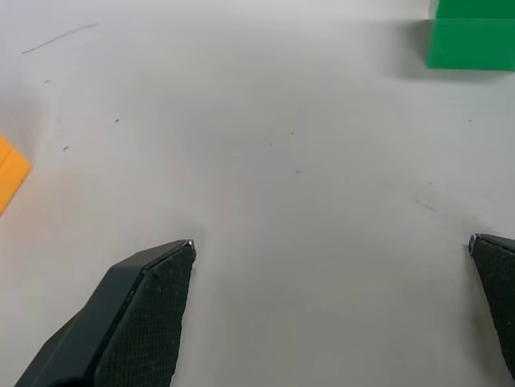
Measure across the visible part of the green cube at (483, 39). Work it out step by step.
Physical size ~ 1.7 cm
Opposite edges: (482, 68), (484, 19)
Size in the image = sqrt((484 - 482)**2 + (68 - 19)**2) = 49 px
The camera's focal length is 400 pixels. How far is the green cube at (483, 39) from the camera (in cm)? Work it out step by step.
Depth = focal length * physical size / size in the image = 400 * 1.7 / 49 = 13.9 cm
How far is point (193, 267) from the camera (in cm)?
10.5
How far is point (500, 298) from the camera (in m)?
0.086
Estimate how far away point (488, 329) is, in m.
0.091
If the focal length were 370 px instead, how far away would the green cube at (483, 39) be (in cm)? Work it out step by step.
Depth = focal length * physical size / size in the image = 370 * 1.7 / 49 = 12.8 cm
